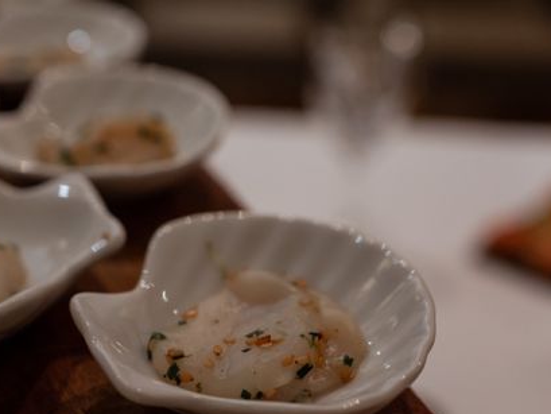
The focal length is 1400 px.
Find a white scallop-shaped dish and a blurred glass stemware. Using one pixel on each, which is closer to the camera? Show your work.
White scallop-shaped dish: at (286, 255), depth ≈ 43.4 cm
Blurred glass stemware: at (361, 92), depth ≈ 96.7 cm
Depths: 43.4 < 96.7
Answer: white scallop-shaped dish
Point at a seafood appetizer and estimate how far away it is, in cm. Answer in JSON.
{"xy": [260, 343], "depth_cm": 39.4}
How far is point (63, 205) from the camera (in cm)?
45.0
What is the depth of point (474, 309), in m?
0.925
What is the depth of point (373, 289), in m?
0.418
